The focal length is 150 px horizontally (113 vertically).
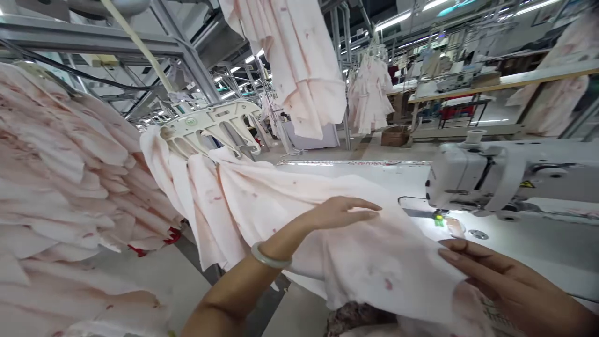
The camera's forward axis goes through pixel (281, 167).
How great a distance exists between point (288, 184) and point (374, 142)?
2.645 meters

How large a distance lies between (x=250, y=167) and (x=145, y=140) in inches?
8.75

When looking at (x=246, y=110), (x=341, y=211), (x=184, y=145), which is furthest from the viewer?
(x=184, y=145)

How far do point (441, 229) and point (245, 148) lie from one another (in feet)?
1.489

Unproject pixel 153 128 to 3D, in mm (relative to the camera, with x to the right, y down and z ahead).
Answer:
(-252, -102, 287)

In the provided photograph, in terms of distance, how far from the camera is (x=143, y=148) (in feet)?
0.984

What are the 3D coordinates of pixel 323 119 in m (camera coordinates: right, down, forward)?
(0.179, -0.269, 0.619)

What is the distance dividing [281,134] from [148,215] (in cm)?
248.6

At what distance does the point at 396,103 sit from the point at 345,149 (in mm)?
1598

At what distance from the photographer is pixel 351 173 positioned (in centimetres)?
54.5

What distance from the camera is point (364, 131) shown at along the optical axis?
217.7 cm

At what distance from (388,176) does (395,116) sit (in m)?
3.705

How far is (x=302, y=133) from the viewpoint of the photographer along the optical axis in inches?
28.63

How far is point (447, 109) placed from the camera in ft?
7.672

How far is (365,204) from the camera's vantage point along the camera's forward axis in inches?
10.46

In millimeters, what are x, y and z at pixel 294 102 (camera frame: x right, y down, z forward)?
(59, -380, 647)

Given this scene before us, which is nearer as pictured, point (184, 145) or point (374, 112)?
point (184, 145)

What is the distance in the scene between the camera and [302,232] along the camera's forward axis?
0.243 metres

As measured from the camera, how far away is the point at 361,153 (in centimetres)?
234.1

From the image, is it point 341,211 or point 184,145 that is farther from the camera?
point 184,145

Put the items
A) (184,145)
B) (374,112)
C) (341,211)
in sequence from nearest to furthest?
(341,211)
(184,145)
(374,112)

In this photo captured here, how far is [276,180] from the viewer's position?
0.410m

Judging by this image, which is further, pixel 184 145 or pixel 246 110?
pixel 184 145
